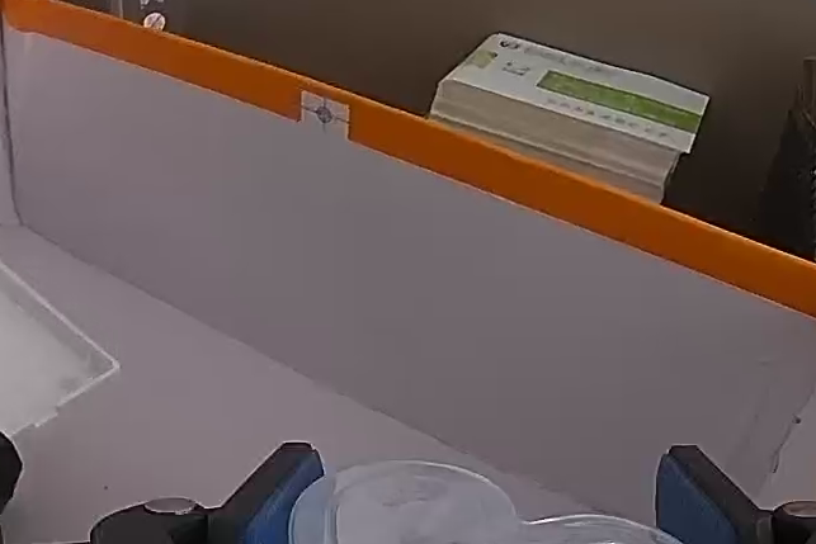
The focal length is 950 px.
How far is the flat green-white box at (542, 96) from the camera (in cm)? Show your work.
True size ≈ 9.2 cm
Endpoints: (457, 65), (688, 151)
Size in the image = √((688 − 457)² + (151 − 65)²) = 246 px
Depth = focal length × true size / size in the image = 950 × 9.2 / 246 = 35.5 cm
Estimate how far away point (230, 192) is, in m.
0.269
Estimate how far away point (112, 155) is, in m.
0.286
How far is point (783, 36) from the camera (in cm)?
33.9
